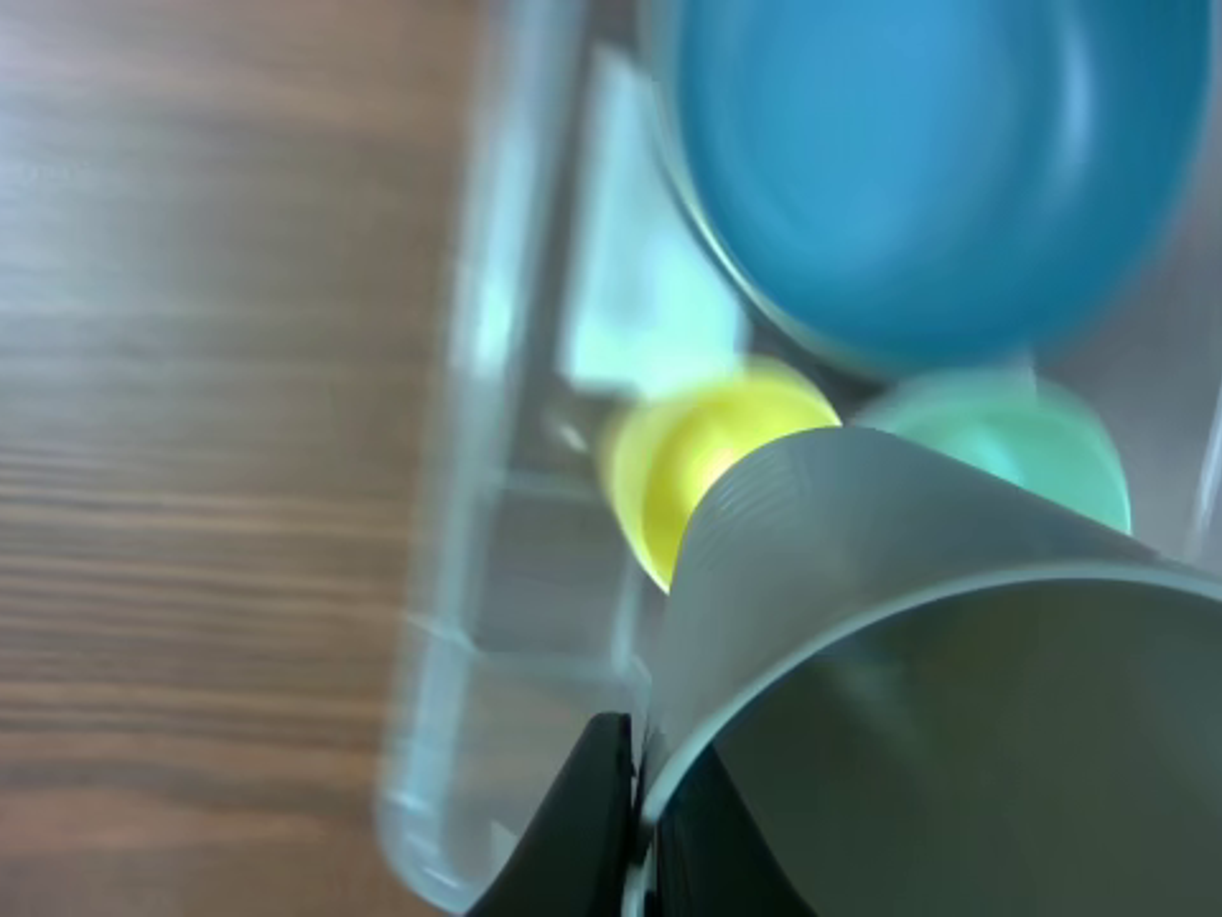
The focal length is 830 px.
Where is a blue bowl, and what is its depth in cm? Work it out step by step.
Position in the image: (933, 149)
Edges: (681, 188), (1179, 188)
Span in pixels = 1179 - 681 = 498 px
Real span ≈ 18.6 cm
Depth = focal length * real span / span in pixels = 830 * 18.6 / 498 = 31.0 cm
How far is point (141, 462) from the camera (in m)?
0.291
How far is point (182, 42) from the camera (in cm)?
27.7
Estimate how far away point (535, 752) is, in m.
0.340
